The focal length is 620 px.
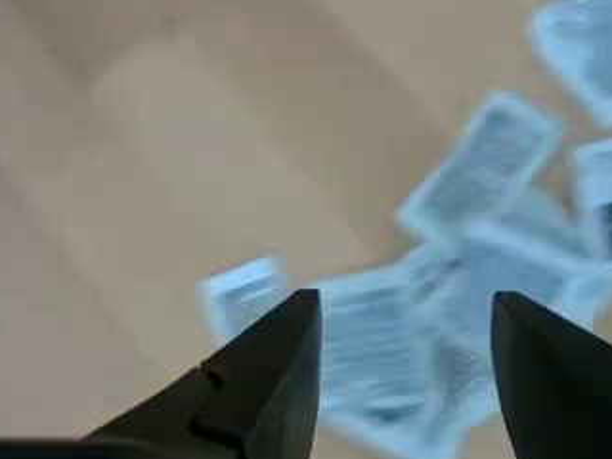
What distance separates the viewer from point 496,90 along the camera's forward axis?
8.45 inches

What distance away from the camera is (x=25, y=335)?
0.850 feet

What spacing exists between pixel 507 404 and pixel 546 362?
0.018 meters

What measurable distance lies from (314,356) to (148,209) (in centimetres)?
17.2

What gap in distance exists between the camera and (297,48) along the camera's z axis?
0.236 meters

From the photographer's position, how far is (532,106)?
0.692 feet

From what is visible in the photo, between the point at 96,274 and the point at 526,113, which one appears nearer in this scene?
the point at 526,113

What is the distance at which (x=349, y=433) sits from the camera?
22.2 cm

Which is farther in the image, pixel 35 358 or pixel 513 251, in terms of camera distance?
pixel 35 358

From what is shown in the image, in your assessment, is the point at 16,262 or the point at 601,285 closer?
the point at 601,285

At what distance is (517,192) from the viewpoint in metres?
0.207

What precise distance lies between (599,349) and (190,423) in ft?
0.171

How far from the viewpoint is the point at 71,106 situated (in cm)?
26.1

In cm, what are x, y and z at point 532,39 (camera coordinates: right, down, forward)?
(8.1, -6.8, 21.2)

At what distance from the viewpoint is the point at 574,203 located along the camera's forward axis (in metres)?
0.199

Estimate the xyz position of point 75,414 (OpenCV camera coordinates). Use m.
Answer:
(-0.089, 0.072, 0.250)

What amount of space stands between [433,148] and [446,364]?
76mm

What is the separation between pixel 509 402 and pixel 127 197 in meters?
0.192

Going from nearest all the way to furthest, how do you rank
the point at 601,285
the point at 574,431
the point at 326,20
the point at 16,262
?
the point at 574,431 < the point at 601,285 < the point at 326,20 < the point at 16,262

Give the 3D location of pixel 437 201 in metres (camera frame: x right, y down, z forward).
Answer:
(0.047, -0.010, 0.218)

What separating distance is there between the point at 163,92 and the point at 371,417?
0.148m

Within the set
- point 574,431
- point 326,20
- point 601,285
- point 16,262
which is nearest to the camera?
point 574,431

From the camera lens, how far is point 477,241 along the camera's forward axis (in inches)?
8.24
